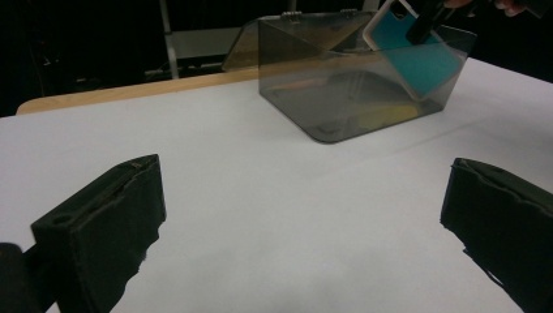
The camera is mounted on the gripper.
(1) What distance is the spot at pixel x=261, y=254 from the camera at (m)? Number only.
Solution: 0.198
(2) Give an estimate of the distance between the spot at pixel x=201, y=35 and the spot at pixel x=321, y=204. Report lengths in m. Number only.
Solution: 1.658
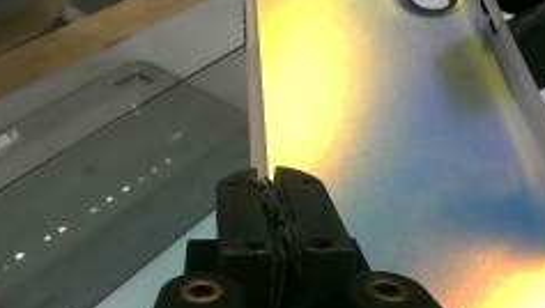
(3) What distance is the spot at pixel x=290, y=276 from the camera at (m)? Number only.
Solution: 0.077
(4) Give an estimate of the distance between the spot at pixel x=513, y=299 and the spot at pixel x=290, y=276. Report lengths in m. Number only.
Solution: 0.046
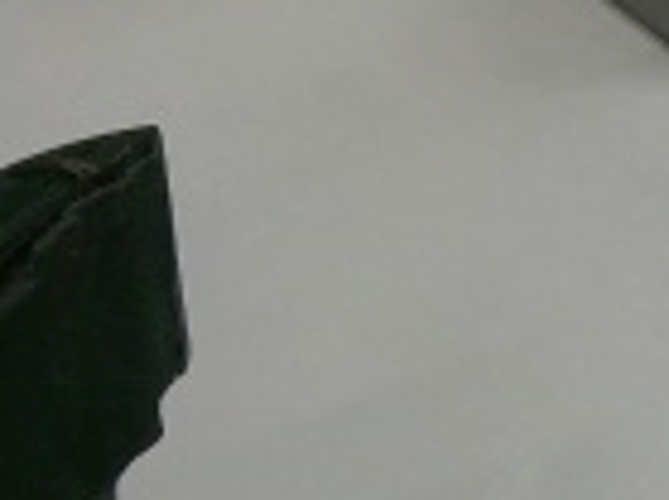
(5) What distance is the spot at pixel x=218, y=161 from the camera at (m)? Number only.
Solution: 0.313
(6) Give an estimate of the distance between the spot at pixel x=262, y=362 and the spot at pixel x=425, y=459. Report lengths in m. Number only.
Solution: 0.048
